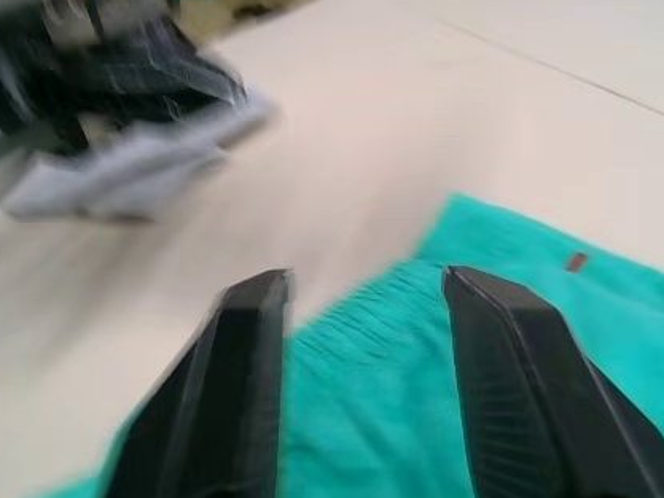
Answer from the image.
Q: Taking depth into account, what's the distance between the surface at (158, 48) and the socks at (128, 169)?
A: approx 18.9 cm
Q: From where the camera stands, is the surface at (519, 290) or the socks at (128, 169) closer?
A: The surface at (519, 290), by the look of it.
Q: In three-dimensional space, how far apart are the surface at (86, 285) and the surface at (102, 282)?
A: Approximately 1.1 cm.
Q: Is the surface at (589, 242) in excess of 40 cm from the lens?
A: No
Q: Estimate how far from the lens the surface at (102, 282) is.
A: Maybe 34.1 cm.
Q: I'd like the distance from the camera to the surface at (86, 285).
A: I'd estimate 34.4 cm.
Q: Tell me the distance between the camera and the surface at (51, 42).
A: 22.3 cm from the camera.
Q: Is the surface at (158, 48) out past 40 cm from the camera?
A: No
